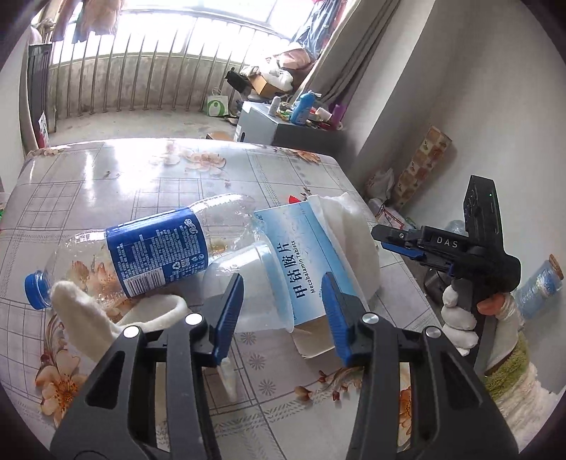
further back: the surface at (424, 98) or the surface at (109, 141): surface at (424, 98)
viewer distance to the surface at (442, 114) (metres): 1.24
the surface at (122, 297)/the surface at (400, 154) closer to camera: surface at (122, 297)
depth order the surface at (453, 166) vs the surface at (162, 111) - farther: surface at (162, 111)
